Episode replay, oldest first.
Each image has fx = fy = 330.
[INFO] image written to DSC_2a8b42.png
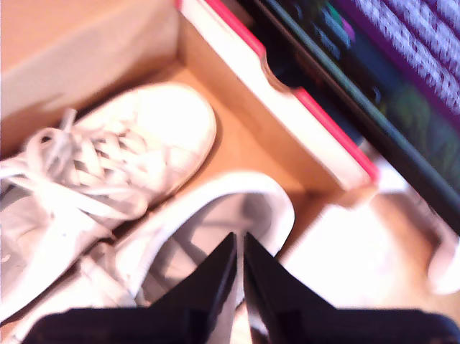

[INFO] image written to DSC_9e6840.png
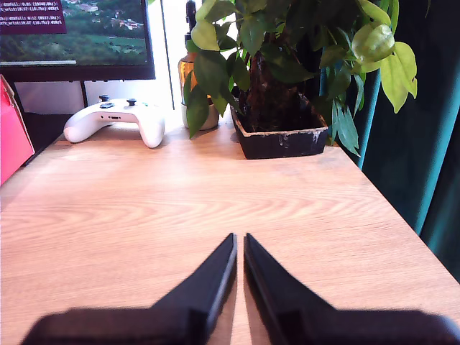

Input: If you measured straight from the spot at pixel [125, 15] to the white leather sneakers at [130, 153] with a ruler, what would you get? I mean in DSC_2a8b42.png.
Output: It's about 9.6 centimetres.
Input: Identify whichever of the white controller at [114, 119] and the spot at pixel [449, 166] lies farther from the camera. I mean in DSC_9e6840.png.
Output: The farther one is the spot at pixel [449, 166].
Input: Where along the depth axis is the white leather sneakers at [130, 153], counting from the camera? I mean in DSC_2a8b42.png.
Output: 23.9 centimetres, roughly.
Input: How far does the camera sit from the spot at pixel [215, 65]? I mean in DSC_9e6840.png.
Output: Around 44.5 centimetres.
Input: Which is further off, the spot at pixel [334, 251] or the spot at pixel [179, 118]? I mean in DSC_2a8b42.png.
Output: The spot at pixel [334, 251], I'd say.
